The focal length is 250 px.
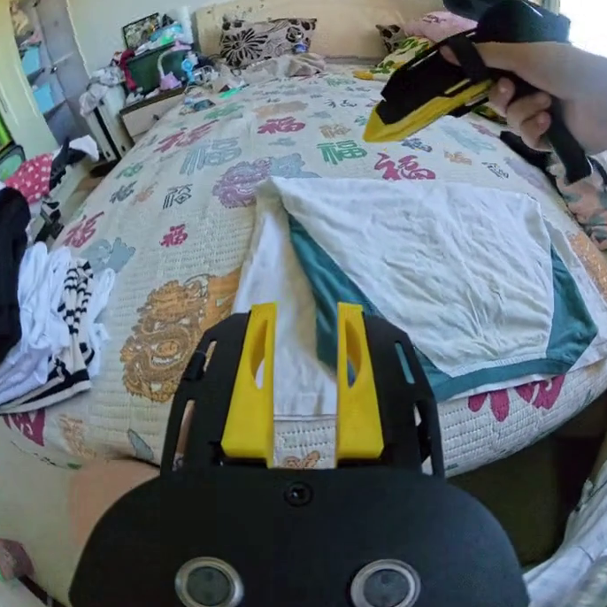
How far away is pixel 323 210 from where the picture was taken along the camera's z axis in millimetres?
329

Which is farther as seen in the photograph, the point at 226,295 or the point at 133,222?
the point at 133,222

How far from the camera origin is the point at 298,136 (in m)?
0.539

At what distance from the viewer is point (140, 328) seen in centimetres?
29.2

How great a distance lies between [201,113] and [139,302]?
93.2 centimetres

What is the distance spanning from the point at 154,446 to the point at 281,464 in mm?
133

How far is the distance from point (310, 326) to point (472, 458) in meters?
0.246

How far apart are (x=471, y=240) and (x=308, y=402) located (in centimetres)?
31.8

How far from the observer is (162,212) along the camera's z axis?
1.357 ft

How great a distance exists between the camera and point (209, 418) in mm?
68

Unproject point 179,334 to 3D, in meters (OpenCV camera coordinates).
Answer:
(-0.153, 0.038, 0.283)

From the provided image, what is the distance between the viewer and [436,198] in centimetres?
34.8

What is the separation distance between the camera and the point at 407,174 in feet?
1.375

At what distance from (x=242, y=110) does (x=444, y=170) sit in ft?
2.391

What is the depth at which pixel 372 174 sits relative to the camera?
42.3 cm

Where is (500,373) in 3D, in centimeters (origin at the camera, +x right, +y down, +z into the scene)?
(22.5, 8.2, 22.5)

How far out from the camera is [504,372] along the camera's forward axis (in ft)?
0.737

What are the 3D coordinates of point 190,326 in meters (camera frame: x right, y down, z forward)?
(-0.139, 0.029, 0.287)

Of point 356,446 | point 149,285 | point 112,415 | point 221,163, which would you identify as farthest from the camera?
point 221,163

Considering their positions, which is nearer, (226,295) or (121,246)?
(226,295)

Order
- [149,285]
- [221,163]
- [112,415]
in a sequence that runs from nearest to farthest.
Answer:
[112,415] → [149,285] → [221,163]

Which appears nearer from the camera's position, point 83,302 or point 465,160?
point 83,302

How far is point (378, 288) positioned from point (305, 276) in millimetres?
90
